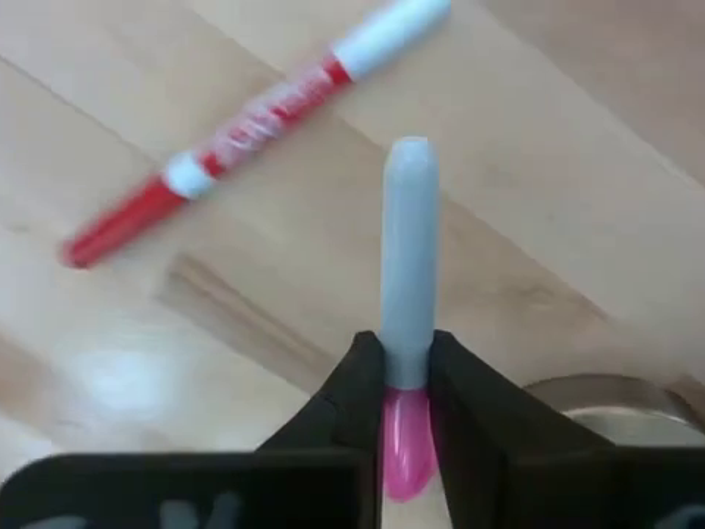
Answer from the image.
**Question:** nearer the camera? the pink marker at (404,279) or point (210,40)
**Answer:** It's the pink marker at (404,279).

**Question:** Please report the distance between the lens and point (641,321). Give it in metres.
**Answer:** Close to 0.14 metres.

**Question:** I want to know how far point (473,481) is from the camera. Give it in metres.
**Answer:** It's about 0.07 metres away.

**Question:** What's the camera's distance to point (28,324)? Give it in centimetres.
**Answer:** It's 18 centimetres away.

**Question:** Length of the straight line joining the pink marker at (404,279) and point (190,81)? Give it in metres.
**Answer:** They're about 0.09 metres apart.

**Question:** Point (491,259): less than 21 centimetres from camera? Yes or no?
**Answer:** Yes.

